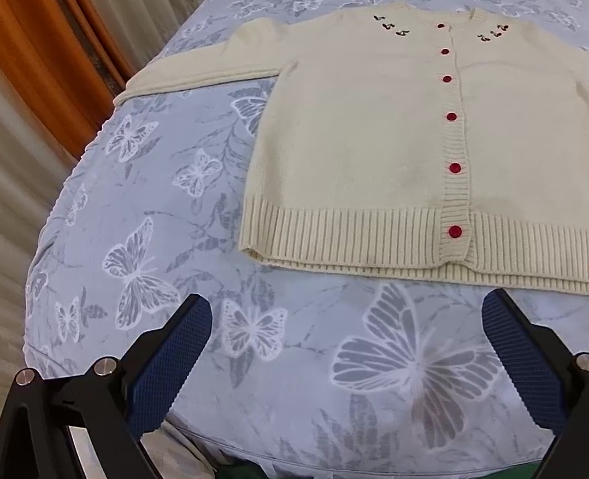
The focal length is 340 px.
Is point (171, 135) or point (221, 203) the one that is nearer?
point (221, 203)

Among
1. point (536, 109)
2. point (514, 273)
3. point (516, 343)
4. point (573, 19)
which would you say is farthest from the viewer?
point (573, 19)

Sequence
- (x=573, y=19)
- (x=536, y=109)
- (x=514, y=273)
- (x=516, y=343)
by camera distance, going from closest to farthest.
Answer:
(x=516, y=343)
(x=514, y=273)
(x=536, y=109)
(x=573, y=19)

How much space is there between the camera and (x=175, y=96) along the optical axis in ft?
1.739

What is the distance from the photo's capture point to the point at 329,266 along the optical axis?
0.326 metres

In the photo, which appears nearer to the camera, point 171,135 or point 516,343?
point 516,343

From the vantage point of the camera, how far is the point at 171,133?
480mm

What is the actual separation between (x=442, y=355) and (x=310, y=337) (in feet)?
0.398

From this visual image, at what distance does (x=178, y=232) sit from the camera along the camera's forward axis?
393mm

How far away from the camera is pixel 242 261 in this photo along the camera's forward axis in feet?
1.171

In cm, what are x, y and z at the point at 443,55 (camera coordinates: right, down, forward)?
(22.8, -28.5, 43.0)

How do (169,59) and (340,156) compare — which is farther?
(169,59)

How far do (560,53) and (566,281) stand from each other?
440mm

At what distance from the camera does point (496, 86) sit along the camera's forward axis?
0.384 metres

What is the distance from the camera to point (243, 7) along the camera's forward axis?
2.165 ft

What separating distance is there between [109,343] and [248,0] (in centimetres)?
78.7

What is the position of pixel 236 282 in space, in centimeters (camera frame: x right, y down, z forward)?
(-6.0, 4.5, 34.7)

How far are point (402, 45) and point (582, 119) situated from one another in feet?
1.034

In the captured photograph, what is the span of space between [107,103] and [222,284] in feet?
3.736

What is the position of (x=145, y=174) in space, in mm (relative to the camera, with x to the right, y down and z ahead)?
(-220, -88, 453)

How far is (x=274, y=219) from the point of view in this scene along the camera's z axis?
0.345 m

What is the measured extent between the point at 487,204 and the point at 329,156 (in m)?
0.186

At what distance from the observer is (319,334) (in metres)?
0.305
